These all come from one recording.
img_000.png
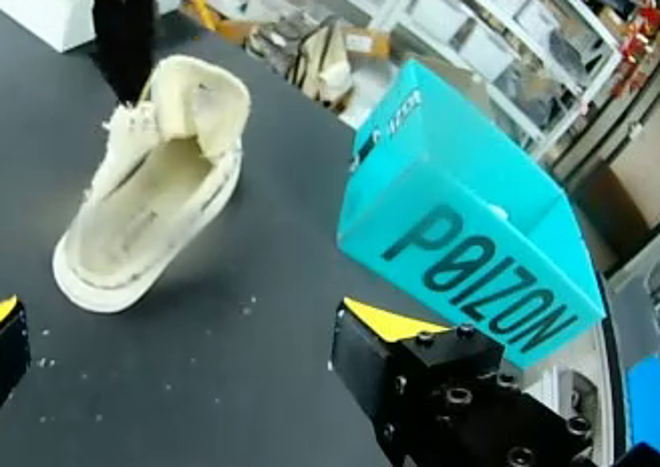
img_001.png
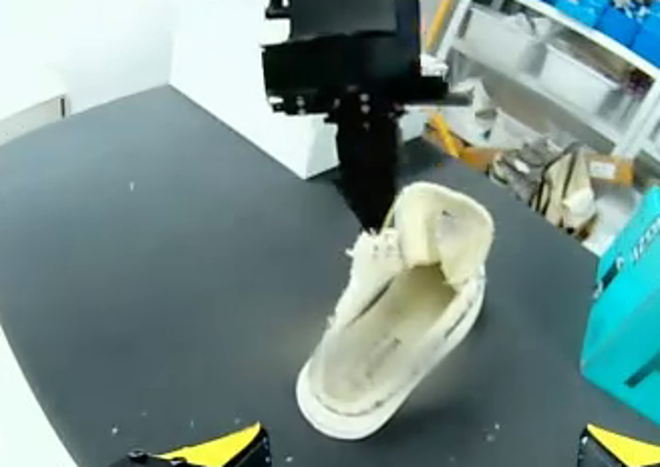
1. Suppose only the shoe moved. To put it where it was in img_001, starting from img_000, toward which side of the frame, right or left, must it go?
right
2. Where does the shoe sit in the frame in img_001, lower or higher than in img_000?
lower
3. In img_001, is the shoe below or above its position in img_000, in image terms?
below
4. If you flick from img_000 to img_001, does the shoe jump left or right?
right
